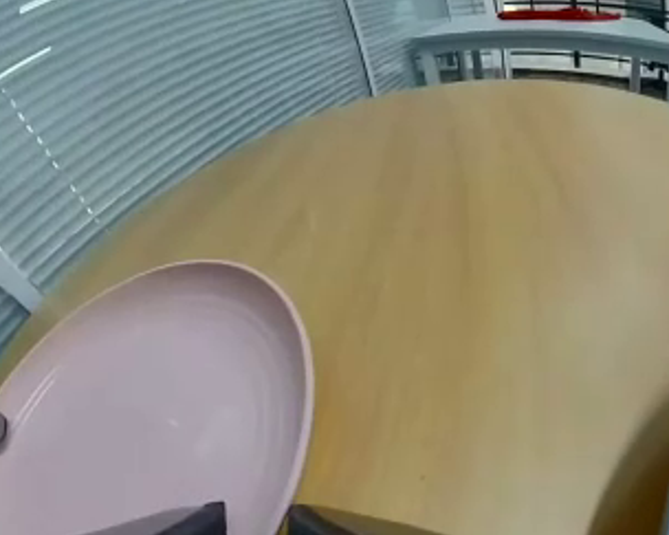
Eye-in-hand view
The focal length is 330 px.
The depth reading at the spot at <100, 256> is 16.2in.
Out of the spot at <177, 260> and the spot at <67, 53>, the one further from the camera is the spot at <67, 53>.
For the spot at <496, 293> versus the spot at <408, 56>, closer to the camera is the spot at <496, 293>.
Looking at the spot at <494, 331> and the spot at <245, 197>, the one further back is the spot at <245, 197>.
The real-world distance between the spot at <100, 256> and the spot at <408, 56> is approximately 55.1in.
